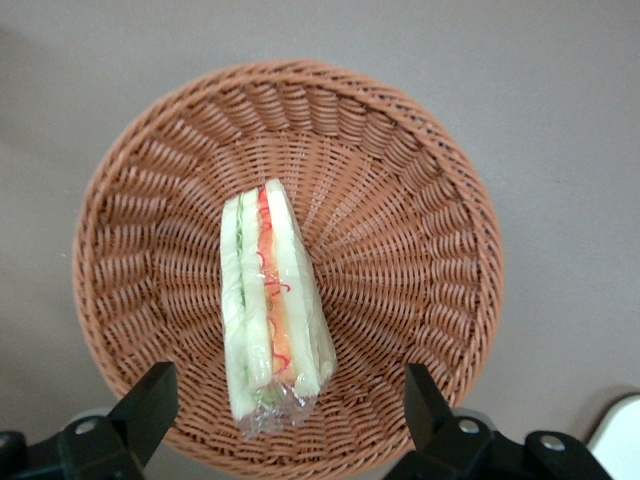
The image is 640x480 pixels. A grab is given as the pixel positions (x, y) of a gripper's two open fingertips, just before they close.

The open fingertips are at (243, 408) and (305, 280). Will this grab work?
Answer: No

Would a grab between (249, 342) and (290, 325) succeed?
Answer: No

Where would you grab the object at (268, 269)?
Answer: [[219, 359], [321, 308]]

